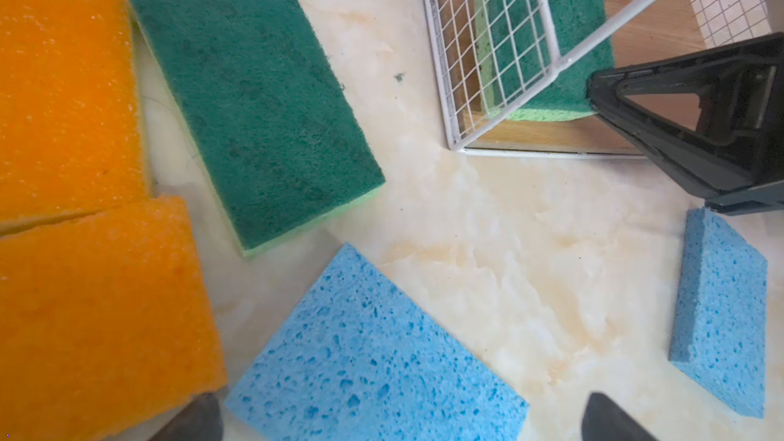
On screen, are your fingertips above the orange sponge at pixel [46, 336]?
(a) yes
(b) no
b
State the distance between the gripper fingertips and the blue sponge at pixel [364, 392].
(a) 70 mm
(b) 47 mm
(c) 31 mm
a
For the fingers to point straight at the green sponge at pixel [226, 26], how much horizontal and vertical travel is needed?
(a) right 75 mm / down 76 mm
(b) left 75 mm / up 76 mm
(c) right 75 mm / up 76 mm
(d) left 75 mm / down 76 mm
b
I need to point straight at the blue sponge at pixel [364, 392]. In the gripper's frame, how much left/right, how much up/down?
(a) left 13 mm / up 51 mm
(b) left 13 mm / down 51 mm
b
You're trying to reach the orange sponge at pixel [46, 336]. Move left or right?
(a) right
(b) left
b
